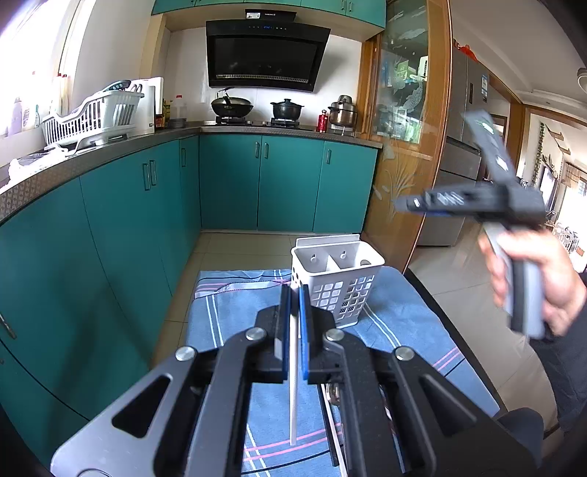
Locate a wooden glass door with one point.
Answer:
(407, 140)

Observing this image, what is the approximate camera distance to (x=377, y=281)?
1.775ft

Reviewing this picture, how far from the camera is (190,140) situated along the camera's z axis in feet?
3.77

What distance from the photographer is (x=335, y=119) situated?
5.670ft

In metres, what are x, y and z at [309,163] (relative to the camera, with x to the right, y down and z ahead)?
(0.106, -0.479, 1.510)

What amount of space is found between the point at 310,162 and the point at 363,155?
0.40m

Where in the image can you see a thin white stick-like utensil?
[293,377]

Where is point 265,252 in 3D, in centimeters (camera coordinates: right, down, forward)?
(-18.8, 13.1, 151.2)

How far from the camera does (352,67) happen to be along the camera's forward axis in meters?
1.63

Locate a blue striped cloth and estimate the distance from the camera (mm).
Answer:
(228, 322), 396 mm

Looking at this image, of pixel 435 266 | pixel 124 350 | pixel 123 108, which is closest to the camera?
pixel 124 350

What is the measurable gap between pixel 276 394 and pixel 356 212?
161.5cm

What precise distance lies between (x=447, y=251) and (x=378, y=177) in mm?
1065

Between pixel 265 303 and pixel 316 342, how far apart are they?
0.39m

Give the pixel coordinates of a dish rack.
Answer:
(91, 116)

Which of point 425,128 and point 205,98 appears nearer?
point 425,128

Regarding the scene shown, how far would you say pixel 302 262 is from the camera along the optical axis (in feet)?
1.24

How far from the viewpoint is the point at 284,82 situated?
158.9 centimetres

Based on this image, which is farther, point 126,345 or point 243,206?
point 243,206

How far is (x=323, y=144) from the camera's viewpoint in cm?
145.5

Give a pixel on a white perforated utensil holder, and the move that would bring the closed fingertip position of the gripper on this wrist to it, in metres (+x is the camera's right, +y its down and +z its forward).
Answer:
(340, 283), offset (0.072, 0.044, 0.208)

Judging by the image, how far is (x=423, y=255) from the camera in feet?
5.61
